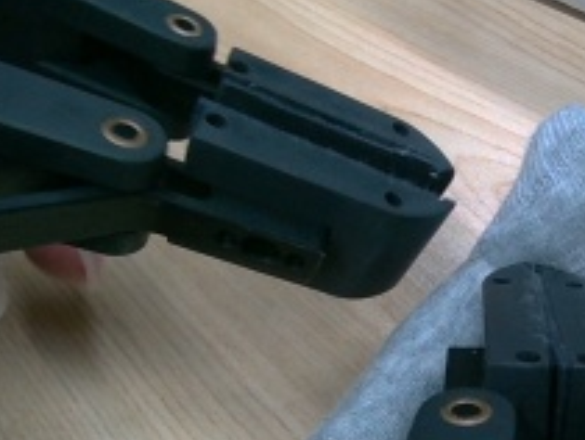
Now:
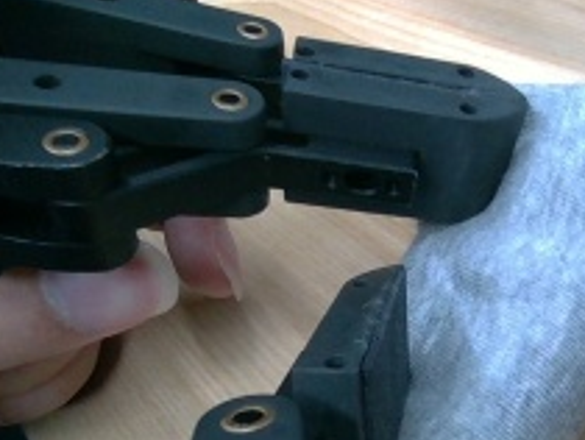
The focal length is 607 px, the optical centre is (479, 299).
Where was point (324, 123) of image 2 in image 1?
moved
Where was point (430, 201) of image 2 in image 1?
moved
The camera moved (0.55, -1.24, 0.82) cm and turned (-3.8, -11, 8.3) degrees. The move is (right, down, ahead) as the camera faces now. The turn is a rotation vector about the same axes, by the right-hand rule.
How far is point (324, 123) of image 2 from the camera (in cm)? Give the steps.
Match in image 1: it moved, so can't triangulate
Depth: about 9.3 cm
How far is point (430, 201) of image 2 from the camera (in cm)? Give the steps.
Match in image 1: it moved, so can't triangulate
Depth: about 10.3 cm
